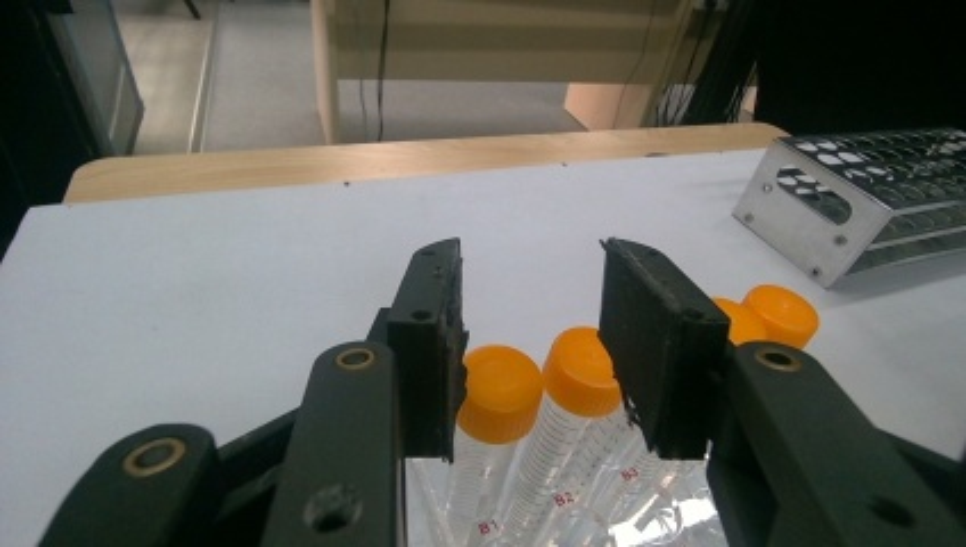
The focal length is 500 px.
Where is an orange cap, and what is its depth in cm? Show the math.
Location: (582, 384)
Opposite edges: (558, 335), (599, 416)
Size in the image = sqrt((599 - 558)^2 + (416 - 335)^2) = 91 px
Physical size ≈ 2.2 cm
Depth = focal length * physical size / size in the image = 500 * 2.2 / 91 = 12.1 cm
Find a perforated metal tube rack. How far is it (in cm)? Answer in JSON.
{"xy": [853, 199], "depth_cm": 34.0}
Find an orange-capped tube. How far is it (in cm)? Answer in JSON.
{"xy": [787, 313], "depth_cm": 14.4}
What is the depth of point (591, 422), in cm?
12.4
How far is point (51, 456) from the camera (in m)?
0.202
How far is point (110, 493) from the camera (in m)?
0.051
